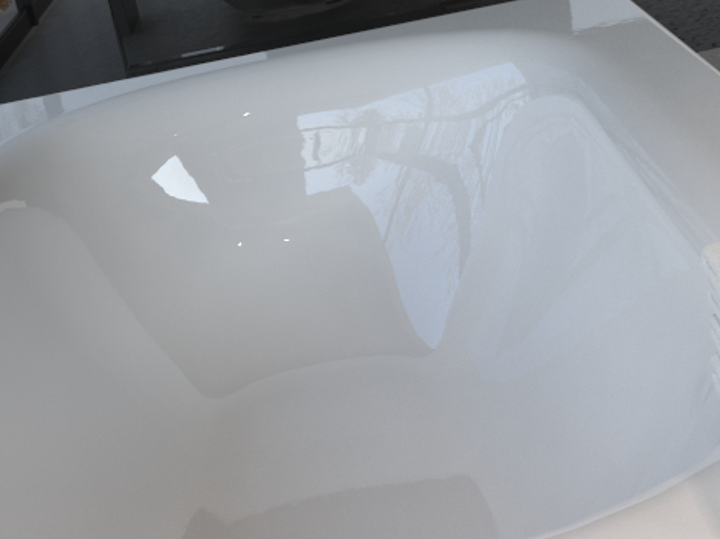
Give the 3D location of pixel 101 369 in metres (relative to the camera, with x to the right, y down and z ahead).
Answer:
(-0.43, 0.17, 2.24)

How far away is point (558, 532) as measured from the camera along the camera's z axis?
1045 millimetres

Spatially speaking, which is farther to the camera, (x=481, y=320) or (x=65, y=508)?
(x=481, y=320)

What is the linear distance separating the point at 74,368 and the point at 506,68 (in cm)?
91

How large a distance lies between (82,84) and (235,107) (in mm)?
1462

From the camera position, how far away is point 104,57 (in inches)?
153

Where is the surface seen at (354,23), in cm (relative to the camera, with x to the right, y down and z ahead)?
(-2, -69, 388)

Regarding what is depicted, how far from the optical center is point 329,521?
78.1 inches

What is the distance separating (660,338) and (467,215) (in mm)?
863

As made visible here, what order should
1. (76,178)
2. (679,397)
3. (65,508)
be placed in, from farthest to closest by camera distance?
(76,178)
(65,508)
(679,397)

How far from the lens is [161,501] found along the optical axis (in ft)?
6.73

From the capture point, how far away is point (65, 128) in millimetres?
2494

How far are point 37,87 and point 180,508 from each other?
214 cm

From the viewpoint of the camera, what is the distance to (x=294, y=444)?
221 cm

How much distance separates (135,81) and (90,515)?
3.53 feet

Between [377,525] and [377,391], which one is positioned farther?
[377,391]

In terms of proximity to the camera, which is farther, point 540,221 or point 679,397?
point 540,221

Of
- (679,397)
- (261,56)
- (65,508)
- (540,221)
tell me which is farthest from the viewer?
(261,56)

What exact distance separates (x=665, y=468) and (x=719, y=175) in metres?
0.36

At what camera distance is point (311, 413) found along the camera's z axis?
90.7 inches

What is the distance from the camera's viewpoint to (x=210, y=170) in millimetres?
2568

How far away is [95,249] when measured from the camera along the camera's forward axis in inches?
95.6

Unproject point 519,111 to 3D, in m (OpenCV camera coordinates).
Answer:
(0.27, -0.27, 2.38)
